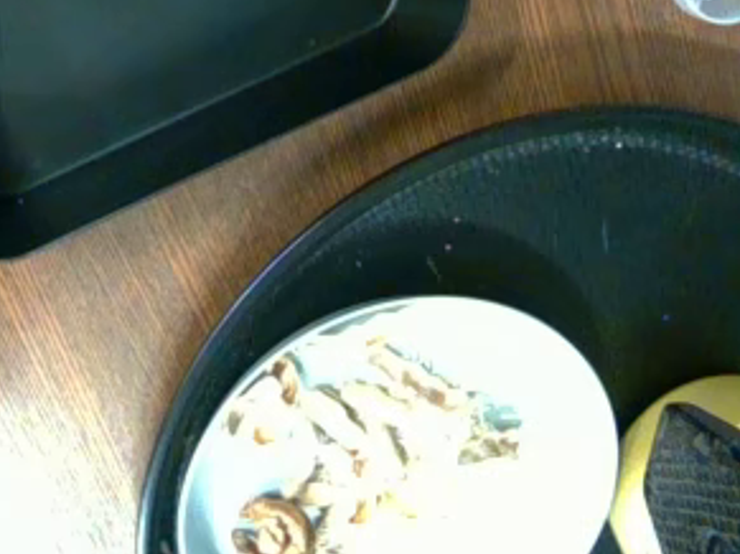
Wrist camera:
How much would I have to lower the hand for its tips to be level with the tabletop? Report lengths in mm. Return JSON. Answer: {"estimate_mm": 212}
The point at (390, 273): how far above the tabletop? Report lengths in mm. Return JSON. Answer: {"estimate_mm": 0}
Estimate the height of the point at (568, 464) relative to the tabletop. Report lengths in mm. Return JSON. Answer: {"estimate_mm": 16}
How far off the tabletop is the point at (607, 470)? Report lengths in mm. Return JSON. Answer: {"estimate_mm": 22}
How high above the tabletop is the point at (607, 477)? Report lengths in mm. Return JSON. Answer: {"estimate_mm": 22}
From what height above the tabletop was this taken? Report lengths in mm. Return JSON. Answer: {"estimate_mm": 294}
